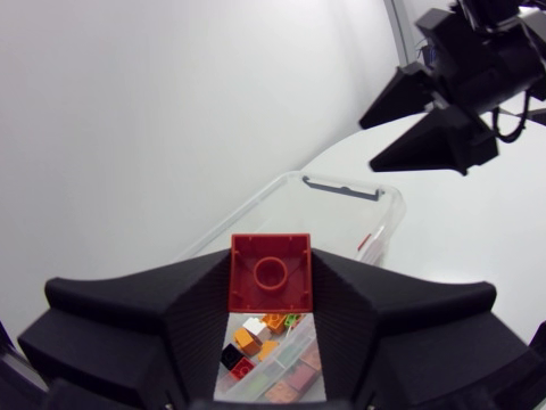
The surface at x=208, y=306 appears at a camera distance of 70 millimetres.
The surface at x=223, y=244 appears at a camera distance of 322 millimetres.
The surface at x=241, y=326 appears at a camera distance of 352 millimetres.
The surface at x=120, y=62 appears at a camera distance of 386 millimetres.
